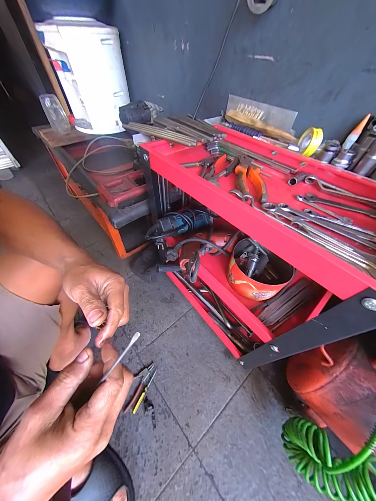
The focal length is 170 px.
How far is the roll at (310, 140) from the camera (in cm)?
37.6
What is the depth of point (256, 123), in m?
0.431
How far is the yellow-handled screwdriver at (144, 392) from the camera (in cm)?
54.4
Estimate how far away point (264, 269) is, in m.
0.425
